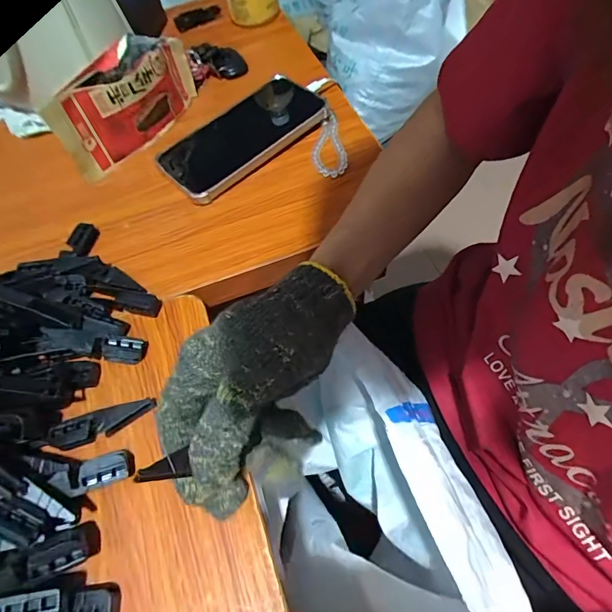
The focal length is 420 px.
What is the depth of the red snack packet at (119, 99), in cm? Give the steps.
Endpoints: (64, 148), (186, 52)
Physical size ≈ 15.7 cm
Size in the image = sqrt((186 - 64)^2 + (148 - 52)^2) = 155 px
Distance from the camera = focal length * physical size / size in the image = 420 * 15.7 / 155 = 42.5 cm
